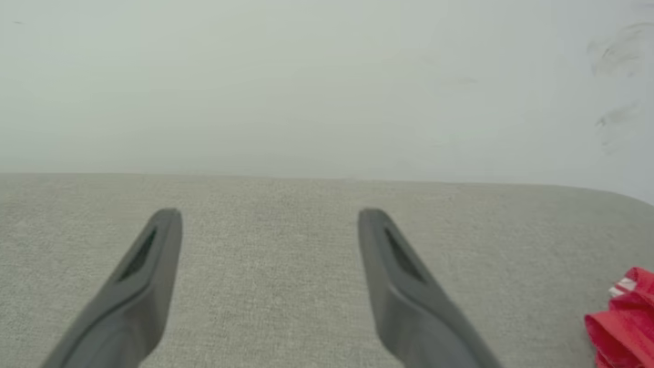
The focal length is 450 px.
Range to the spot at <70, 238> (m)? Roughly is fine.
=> 0.38 metres
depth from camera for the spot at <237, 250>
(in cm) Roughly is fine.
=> 37 centimetres
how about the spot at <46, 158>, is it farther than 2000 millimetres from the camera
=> Nope
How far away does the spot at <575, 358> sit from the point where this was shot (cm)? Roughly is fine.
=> 30 centimetres
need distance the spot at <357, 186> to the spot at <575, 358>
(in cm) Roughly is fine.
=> 26 centimetres
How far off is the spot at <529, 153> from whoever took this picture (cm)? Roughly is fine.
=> 67 centimetres
